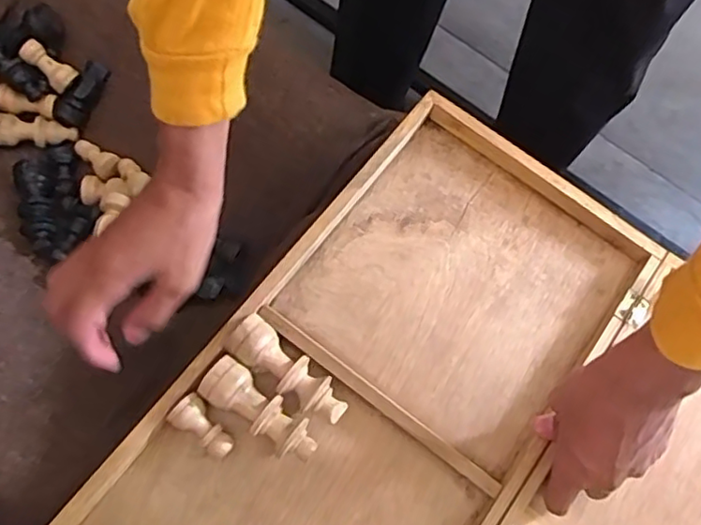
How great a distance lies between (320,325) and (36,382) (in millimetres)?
238

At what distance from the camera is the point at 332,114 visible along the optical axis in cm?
60.7

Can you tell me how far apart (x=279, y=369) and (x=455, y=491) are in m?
0.161

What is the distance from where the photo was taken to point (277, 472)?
449mm

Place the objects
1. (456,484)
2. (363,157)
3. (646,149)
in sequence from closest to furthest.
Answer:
1. (456,484)
2. (363,157)
3. (646,149)

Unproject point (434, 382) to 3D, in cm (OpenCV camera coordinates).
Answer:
(6.6, 9.4, 47.9)

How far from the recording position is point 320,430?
46.1cm

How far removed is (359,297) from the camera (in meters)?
0.494

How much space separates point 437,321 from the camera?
1.625ft

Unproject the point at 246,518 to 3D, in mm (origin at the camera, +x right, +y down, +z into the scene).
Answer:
(-76, 185, 438)

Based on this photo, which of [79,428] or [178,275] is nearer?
[178,275]

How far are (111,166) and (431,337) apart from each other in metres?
0.374

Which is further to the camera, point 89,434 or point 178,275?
point 89,434

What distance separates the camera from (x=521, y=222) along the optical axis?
53.1 cm

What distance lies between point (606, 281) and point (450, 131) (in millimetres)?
190

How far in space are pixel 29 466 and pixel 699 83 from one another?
1.181 metres

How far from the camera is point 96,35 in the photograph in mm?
650

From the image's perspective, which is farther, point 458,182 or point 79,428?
point 458,182

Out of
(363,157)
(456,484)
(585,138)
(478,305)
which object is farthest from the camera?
(585,138)

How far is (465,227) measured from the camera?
525 millimetres

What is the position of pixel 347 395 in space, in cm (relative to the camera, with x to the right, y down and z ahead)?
(-0.3, 10.3, 46.9)

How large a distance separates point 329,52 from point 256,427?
2.081ft

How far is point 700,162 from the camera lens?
106.0 cm
